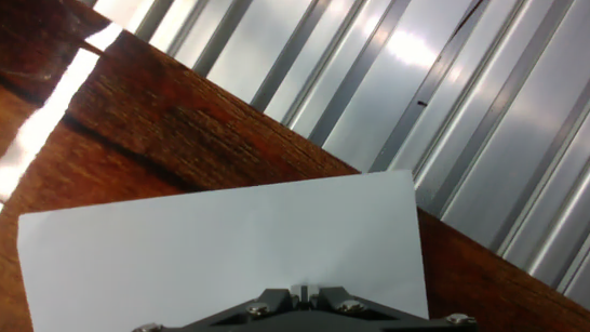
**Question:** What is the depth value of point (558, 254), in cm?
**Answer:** It's roughly 27.0 centimeters from the lens.

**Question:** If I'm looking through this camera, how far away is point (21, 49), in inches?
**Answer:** The camera is 11.5 inches from point (21, 49).

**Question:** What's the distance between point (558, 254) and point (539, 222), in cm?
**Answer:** 2.0 centimeters or so.

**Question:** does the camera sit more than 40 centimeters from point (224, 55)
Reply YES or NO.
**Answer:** NO

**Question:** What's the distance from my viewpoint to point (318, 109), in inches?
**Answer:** Somewhere near 11.1 inches.

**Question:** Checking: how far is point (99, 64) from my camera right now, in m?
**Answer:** The camera is 0.288 meters from point (99, 64).

